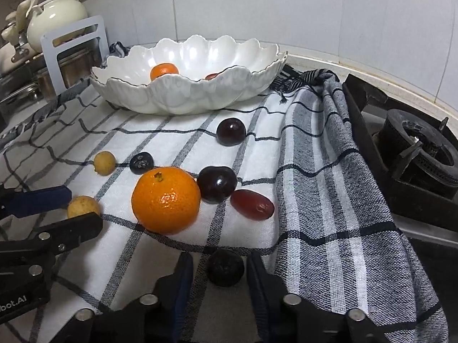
To check whether a tray fits between them, you run a ruler from the wrinkled black fruit located at (143, 163) toward the small dark fruit located at (225, 267). Which way in the picture does it point, right or left?
Answer:
Right.
For which would a laser rangefinder at the camera measure a shorter light flight time: the small dark fruit located at (225, 267) or the wrinkled black fruit located at (143, 163)?
Answer:
The small dark fruit.
If a scanner read this picture from top to bottom, which of the small dark fruit located at (225, 267) or the wrinkled black fruit located at (143, 163) would get scanned last?
Answer:
The small dark fruit.
Which direction, left or right, would a camera pan that heads away from the wrinkled black fruit located at (143, 163)?
Answer:
Right.
Which way should I push the large orange located at (165, 201) to get it farther from the red oval fruit located at (255, 206): right or left, from the camera's view?
Answer:
Left.
Would a camera move just long enough to touch the wrinkled black fruit located at (143, 163) be too short to touch the small dark fruit located at (225, 267)?
Answer:
No.
